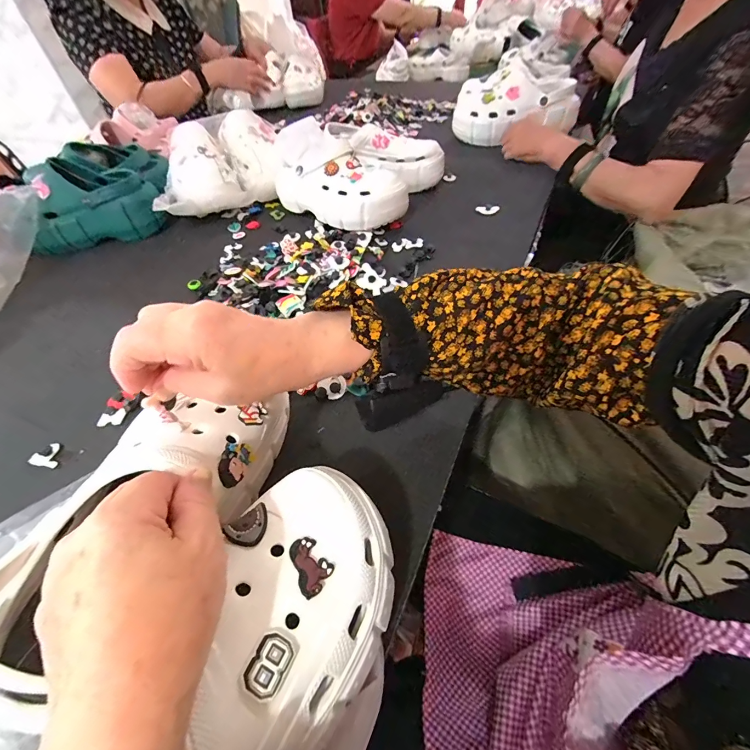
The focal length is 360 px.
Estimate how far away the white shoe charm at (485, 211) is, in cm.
61.2
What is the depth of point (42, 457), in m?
0.348
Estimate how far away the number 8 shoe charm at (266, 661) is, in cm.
16.8
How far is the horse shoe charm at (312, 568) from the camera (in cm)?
19.8
